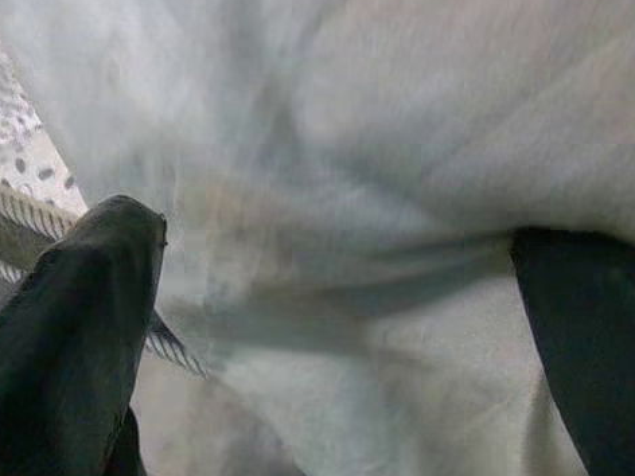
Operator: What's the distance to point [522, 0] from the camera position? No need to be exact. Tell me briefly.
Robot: Depth: 6 cm.
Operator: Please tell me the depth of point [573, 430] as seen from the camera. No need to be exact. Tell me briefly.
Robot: Roughly 9 cm from the viewpoint.
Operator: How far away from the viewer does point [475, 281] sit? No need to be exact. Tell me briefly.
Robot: 11 cm, roughly.
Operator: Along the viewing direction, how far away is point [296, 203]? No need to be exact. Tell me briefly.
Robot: Maybe 10 cm.
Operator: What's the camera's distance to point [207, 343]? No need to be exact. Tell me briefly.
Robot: It's roughly 16 cm from the lens.
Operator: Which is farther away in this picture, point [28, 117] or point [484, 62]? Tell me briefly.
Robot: Point [28, 117] is farther.
